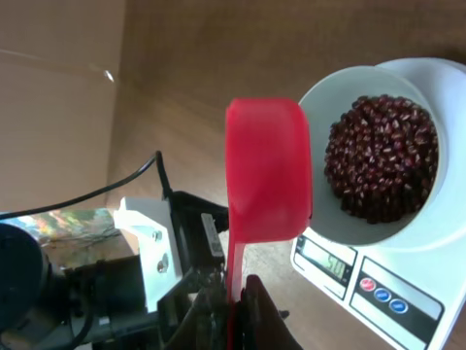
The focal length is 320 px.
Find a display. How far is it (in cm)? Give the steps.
Position in the image: (315, 253)
Endpoints: (304, 246), (343, 272)
Span in the image = √((343 - 304)² + (272 - 246)²) = 47 px
Real span ≈ 4.6 cm
Depth = focal length · real span / span in the image = 320 · 4.6 / 47 = 31.3 cm
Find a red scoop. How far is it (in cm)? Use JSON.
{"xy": [278, 192], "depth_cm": 8.2}
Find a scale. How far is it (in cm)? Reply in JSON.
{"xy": [399, 281], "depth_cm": 24.7}
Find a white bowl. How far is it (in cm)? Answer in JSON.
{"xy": [364, 81], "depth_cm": 22.0}
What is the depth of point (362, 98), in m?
0.24
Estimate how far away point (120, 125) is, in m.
0.85
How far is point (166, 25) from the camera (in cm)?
63.2
